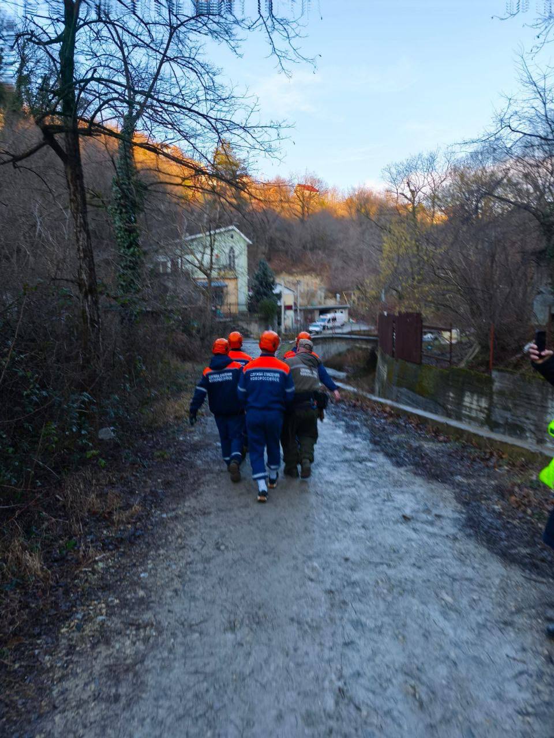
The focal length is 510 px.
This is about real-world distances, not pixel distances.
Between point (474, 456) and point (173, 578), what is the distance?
5.74m

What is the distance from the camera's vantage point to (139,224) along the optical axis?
11461 millimetres

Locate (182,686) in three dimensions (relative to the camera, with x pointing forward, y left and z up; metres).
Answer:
(2.96, 0.55, -1.84)

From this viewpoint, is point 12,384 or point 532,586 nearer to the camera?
point 532,586

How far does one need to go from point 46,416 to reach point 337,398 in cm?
366

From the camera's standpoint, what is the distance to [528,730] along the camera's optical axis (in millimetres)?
2604

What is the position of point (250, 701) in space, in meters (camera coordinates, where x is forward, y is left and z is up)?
(2.82, 0.15, -1.84)

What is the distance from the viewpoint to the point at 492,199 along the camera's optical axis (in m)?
14.0

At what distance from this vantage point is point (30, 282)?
6.27 metres

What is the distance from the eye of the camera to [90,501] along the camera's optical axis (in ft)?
17.8

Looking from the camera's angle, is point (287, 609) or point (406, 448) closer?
point (287, 609)

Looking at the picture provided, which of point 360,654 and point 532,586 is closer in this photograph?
point 360,654

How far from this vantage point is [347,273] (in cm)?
6956

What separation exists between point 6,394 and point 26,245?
10.7ft

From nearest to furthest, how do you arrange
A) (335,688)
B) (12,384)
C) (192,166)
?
1. (335,688)
2. (12,384)
3. (192,166)

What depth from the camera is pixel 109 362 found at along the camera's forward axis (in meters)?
7.54

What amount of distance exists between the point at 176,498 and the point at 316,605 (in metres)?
2.77

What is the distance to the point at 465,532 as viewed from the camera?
509cm

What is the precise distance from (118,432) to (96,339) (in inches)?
54.3

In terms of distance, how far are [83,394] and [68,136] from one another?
3.66m

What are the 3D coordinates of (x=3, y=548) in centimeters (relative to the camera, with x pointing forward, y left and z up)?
(427, 229, -150)

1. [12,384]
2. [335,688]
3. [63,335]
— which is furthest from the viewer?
[63,335]

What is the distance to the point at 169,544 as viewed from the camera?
4.89 m
